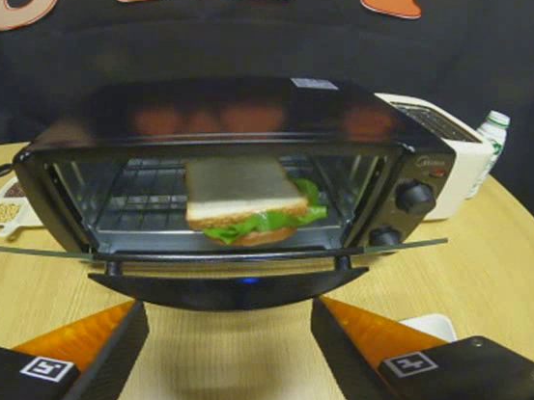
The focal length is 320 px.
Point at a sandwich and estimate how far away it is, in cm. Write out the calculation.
Pixel: (247, 203)
Opposite edges: (187, 201), (319, 201)
Size in pixels = 319 - 187 = 132 px
Real size: about 12.2 cm
Depth = focal length * real size / size in pixels = 320 * 12.2 / 132 = 29.6 cm
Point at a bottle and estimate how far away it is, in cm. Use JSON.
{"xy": [492, 129], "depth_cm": 34.8}
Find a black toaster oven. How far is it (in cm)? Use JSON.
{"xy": [127, 182], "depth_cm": 40.5}
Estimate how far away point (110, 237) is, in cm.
31.4
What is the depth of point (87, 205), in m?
0.29
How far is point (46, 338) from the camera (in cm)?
9.9
